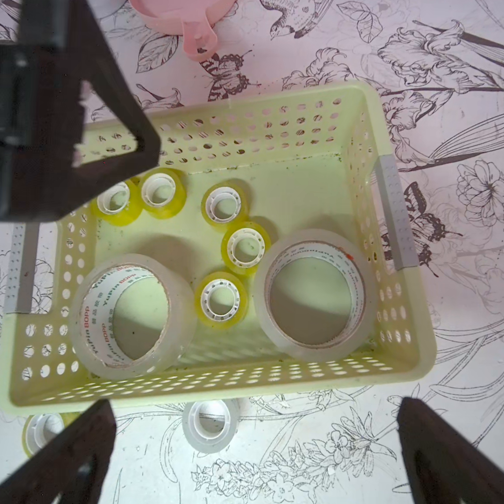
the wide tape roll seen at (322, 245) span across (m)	0.094
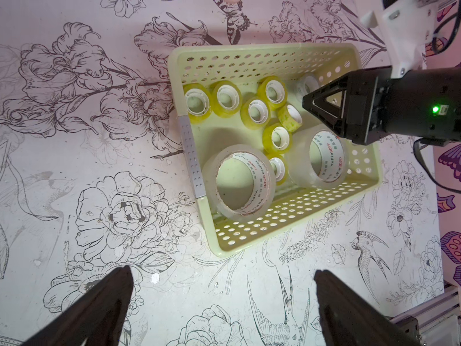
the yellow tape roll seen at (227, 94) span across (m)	0.046
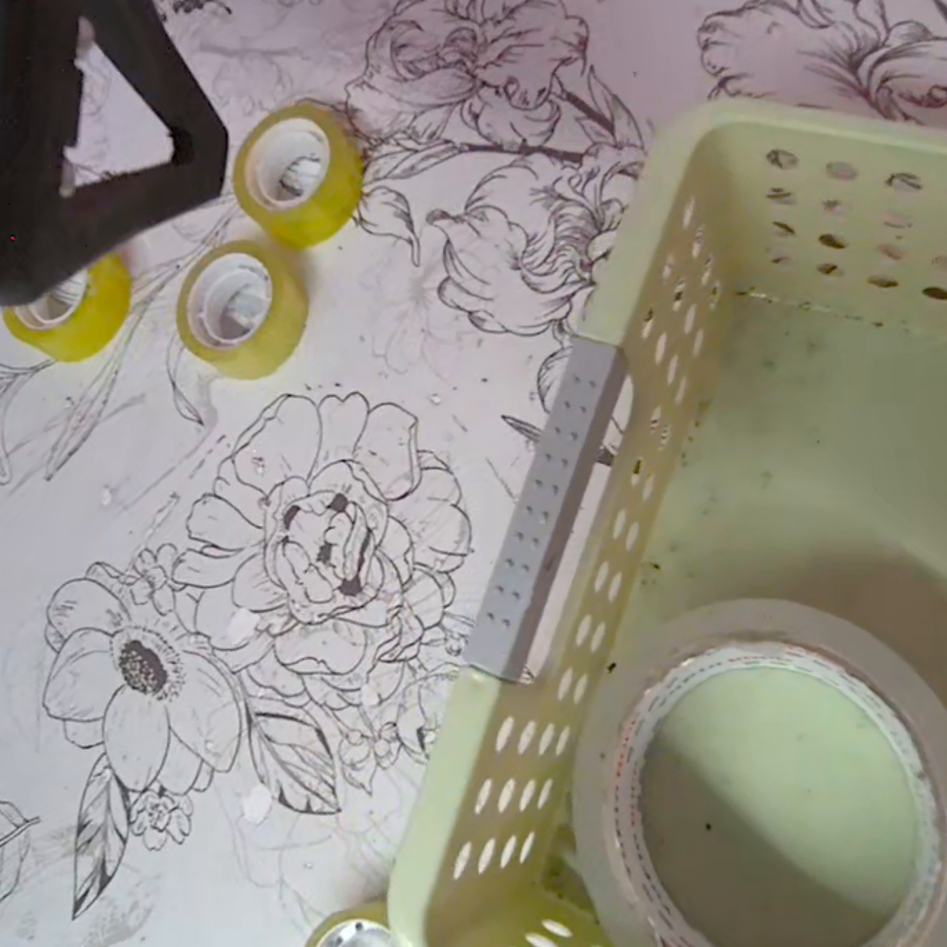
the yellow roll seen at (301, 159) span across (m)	0.053
